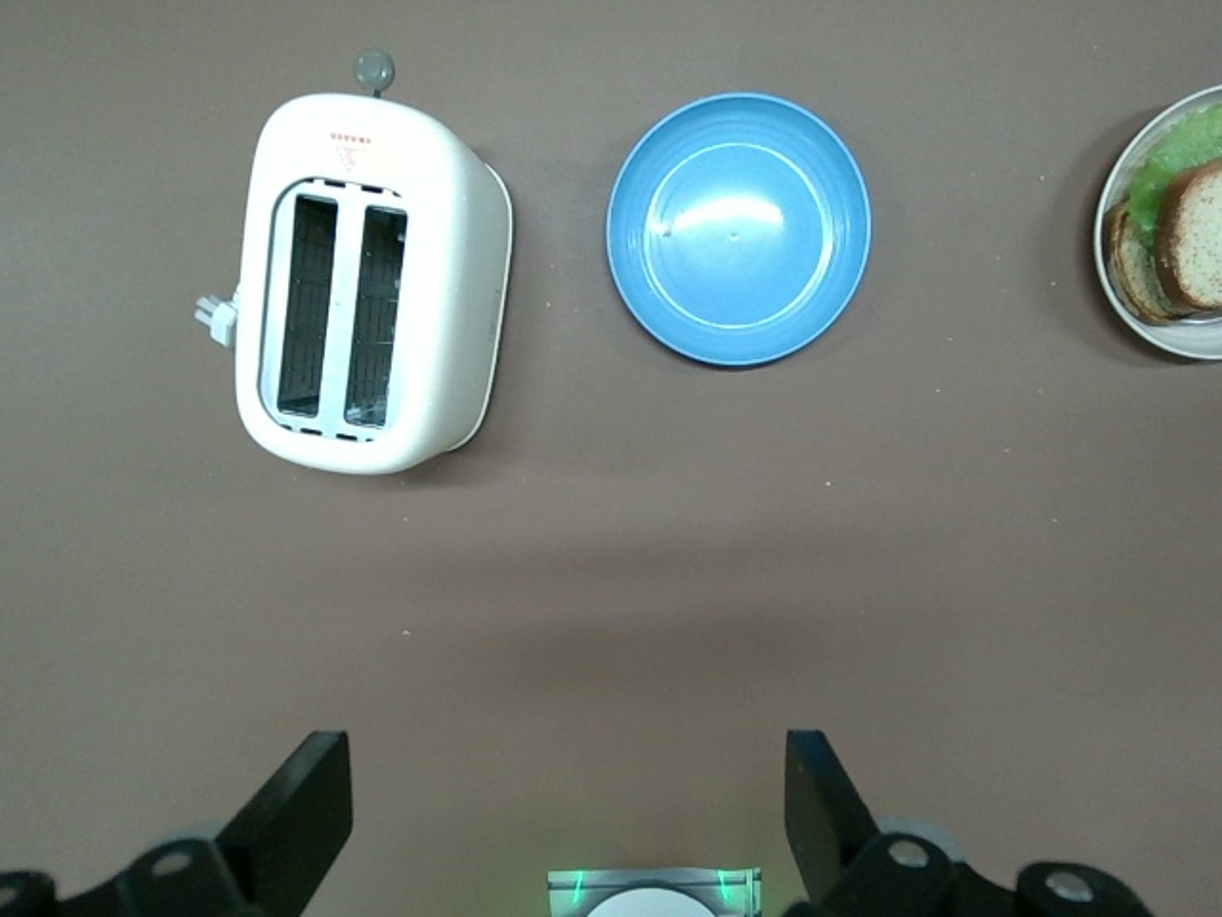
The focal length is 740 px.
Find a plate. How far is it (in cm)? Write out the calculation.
Location: (739, 201)
Endpoints: (738, 94), (738, 365)
Span in pixels = 365 - 94 = 271 px
Actual span ~ 19.8 cm
Depth = focal length * actual span / span in pixels = 740 * 19.8 / 271 = 54.1 cm
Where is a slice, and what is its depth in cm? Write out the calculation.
Location: (1190, 218)
Endpoints: (1188, 170), (1188, 306)
Span in pixels = 306 - 170 = 136 px
Actual span ~ 9.4 cm
Depth = focal length * actual span / span in pixels = 740 * 9.4 / 136 = 51.1 cm
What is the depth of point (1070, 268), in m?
0.57
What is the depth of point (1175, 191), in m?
0.52
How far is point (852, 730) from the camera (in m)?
0.64
